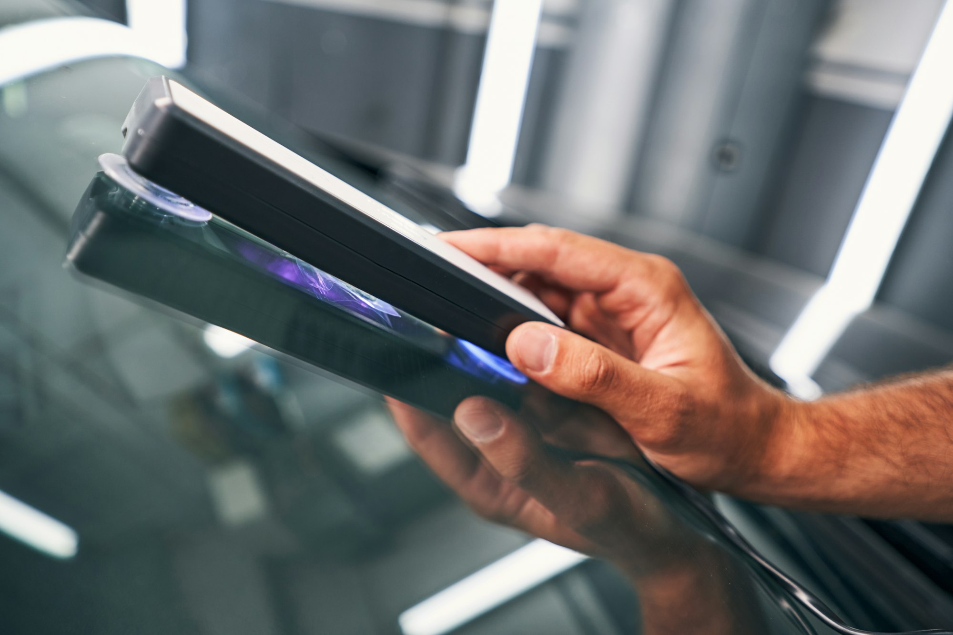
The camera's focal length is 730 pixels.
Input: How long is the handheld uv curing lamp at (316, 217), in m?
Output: 0.185
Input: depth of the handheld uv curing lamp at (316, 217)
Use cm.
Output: 28.0
